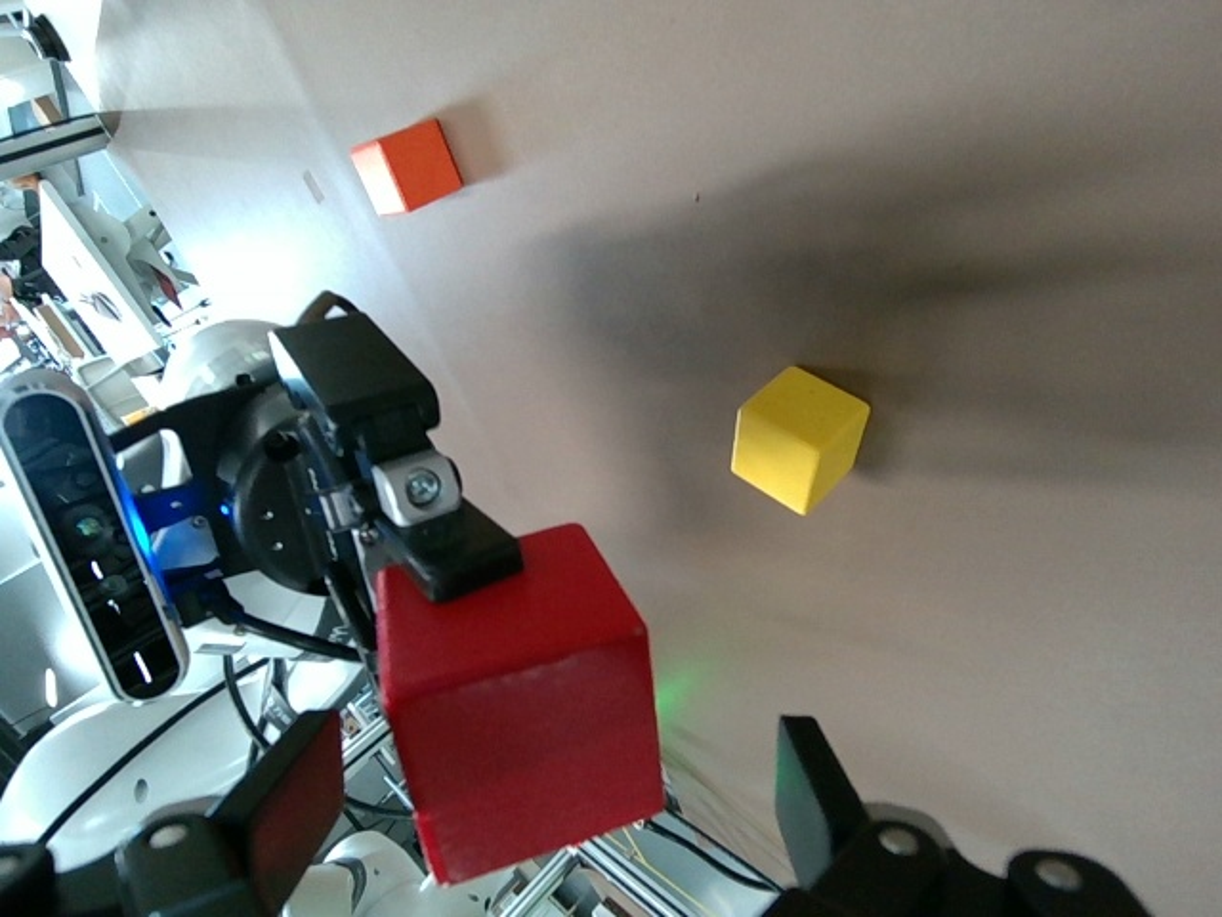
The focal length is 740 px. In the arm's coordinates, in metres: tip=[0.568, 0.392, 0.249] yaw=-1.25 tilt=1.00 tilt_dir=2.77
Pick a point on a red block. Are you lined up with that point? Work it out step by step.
Red block: at (516, 682)
Going straight down, the gripper lands at: (567, 730)
Gap right in the image ≈ -0.006 m
Gap up in the image ≈ 0.024 m
Image right, in the arm's axes = (cos(yaw), sin(yaw)) = (cos(-1.25), sin(-1.25)) = (0.315, -0.949)
Image up, in the arm's axes = (-sin(yaw), cos(yaw)) = (0.949, 0.315)
Move = gap right × image right + gap up × image up = -0.006 × (0.315, -0.949) + 0.024 × (0.949, 0.315) = (0.021, 0.013) m
New position = tip + move = (0.568, 0.392) + (0.021, 0.013) = (0.589, 0.405) m
Length of the move = √(0.021² + 0.013²) = 0.025 m
Lined up (within 0.02 m)? 0.025 ≥ 0.02, so no
